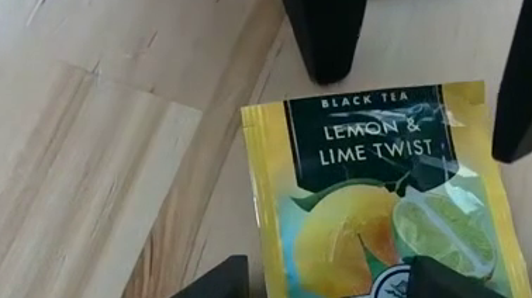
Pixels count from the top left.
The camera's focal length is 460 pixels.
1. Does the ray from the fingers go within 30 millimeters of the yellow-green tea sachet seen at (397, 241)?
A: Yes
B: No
A
